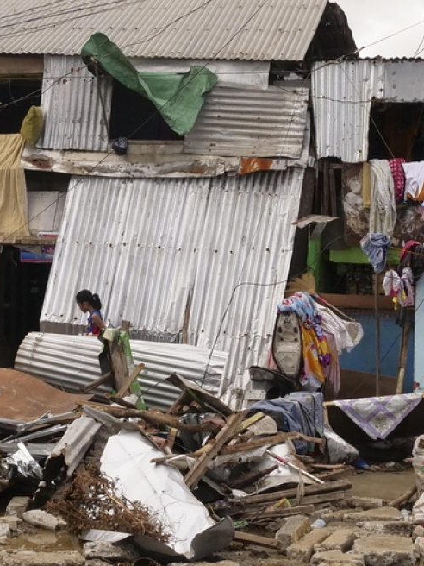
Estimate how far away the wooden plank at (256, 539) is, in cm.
849.2
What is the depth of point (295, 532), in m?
8.52
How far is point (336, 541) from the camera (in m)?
8.02
